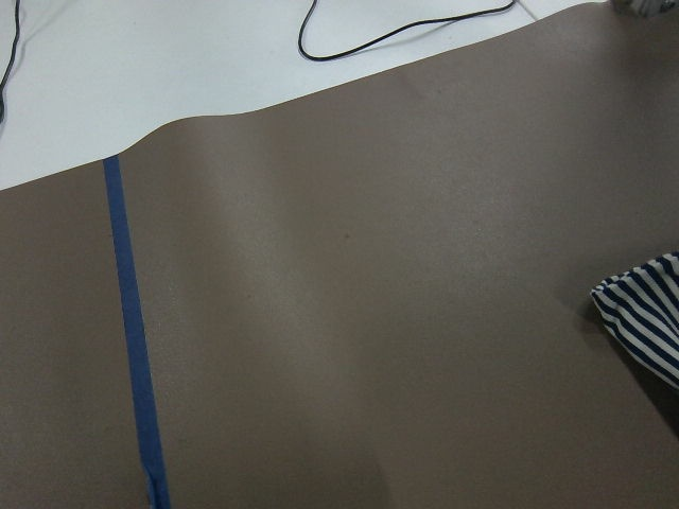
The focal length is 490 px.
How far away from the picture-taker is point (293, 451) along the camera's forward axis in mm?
219

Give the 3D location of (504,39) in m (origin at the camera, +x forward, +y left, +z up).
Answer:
(0.346, -0.115, 0.153)

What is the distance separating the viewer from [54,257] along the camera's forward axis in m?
0.284

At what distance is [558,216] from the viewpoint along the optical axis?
0.269 meters

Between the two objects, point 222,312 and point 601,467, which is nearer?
point 601,467

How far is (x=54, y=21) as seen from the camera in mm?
588

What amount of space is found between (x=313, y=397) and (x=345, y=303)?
0.050 m

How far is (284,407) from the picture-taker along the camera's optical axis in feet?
0.751

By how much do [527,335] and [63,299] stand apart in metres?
0.244

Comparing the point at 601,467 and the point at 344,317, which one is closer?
the point at 601,467

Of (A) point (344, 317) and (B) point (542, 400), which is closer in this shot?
(B) point (542, 400)

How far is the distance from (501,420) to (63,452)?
0.657ft

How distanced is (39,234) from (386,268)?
0.207 m

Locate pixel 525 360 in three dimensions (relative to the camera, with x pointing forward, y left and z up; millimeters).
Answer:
(231, -87, -48)

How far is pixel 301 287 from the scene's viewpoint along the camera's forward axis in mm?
260

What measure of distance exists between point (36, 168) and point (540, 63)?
448 millimetres

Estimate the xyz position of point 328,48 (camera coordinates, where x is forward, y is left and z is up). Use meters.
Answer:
(0.526, 0.012, 0.223)

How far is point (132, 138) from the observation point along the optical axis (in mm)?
479

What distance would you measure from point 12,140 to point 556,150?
0.500 m

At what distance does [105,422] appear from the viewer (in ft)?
0.763

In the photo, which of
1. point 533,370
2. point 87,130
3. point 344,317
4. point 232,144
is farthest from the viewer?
point 87,130

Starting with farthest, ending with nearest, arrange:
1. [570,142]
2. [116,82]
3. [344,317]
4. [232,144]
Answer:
[116,82] > [232,144] > [570,142] > [344,317]

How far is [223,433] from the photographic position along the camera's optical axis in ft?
0.739
